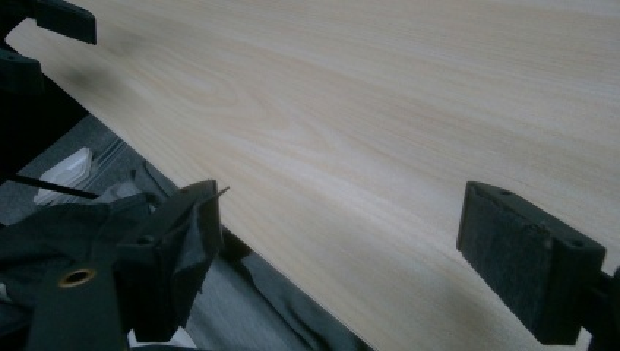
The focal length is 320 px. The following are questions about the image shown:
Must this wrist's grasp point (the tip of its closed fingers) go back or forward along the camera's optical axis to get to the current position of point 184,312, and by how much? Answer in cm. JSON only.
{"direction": "back", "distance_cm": 3.8}

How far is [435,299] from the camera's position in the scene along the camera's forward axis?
0.12m

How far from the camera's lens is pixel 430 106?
0.522ft

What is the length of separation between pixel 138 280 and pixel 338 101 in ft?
0.46

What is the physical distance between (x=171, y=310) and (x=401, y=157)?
117mm

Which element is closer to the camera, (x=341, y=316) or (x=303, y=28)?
(x=341, y=316)

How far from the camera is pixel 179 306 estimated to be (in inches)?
2.83

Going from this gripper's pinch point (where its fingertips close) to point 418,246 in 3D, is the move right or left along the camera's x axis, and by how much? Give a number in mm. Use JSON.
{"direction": "right", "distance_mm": 36}

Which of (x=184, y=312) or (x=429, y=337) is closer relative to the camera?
(x=184, y=312)

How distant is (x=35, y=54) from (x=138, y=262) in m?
0.43

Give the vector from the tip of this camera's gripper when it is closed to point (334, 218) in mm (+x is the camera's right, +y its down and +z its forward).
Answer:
(3, 14, 36)

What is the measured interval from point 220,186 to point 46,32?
0.37 meters

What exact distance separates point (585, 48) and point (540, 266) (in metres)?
0.14

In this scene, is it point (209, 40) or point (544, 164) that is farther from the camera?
point (209, 40)

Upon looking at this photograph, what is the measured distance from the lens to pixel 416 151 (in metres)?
0.15

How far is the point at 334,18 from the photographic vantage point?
21.5 cm

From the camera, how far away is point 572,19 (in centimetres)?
15.5

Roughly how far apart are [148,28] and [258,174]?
0.22m

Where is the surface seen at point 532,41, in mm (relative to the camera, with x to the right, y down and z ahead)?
(111, -66, 157)

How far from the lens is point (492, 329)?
0.11 meters

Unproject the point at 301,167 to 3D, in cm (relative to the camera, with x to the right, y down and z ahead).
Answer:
(-0.4, -0.4, 16.7)

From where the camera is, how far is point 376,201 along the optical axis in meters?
0.14

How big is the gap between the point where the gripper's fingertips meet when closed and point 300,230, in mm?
45

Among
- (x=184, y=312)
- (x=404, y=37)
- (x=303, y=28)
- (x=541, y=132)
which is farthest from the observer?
(x=303, y=28)

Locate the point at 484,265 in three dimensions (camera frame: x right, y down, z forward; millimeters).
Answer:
(46, 24, 82)

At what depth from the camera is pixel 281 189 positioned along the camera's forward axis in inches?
6.52

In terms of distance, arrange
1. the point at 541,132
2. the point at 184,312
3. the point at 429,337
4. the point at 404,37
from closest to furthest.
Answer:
the point at 184,312 < the point at 429,337 < the point at 541,132 < the point at 404,37
